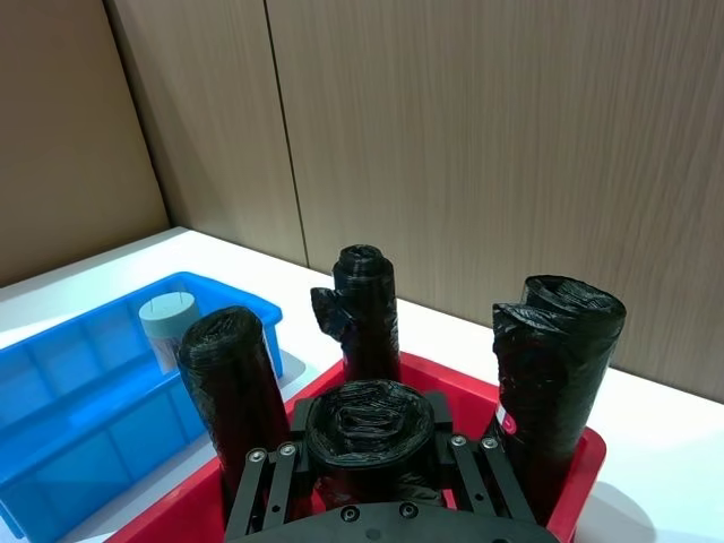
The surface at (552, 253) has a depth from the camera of 41cm.
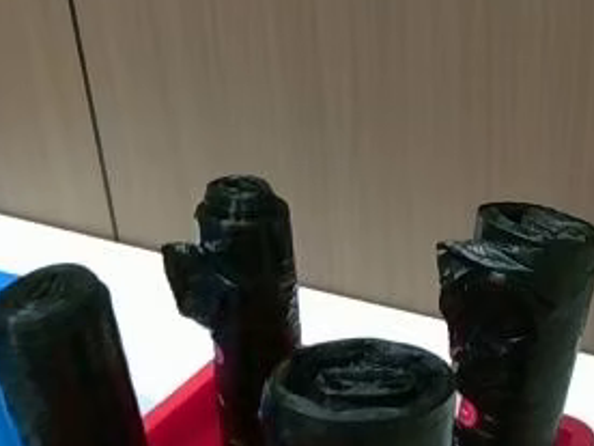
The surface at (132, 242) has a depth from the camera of 71cm.
